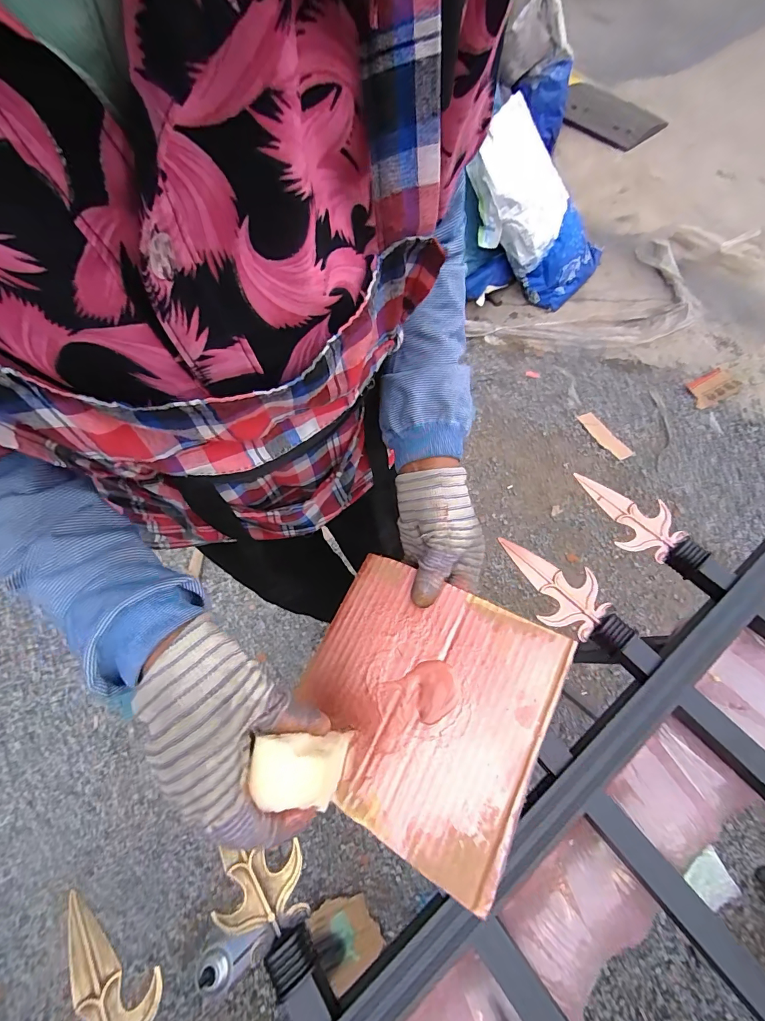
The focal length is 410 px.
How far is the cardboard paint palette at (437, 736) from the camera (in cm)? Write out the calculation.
Edges: (496, 604), (389, 850)
Actual size ~ 20.2 cm
Apparent size = sqrt((496 - 389)**2 + (850 - 604)**2) = 268 px
Distance = focal length * actual size / apparent size = 410 * 20.2 / 268 = 30.9 cm
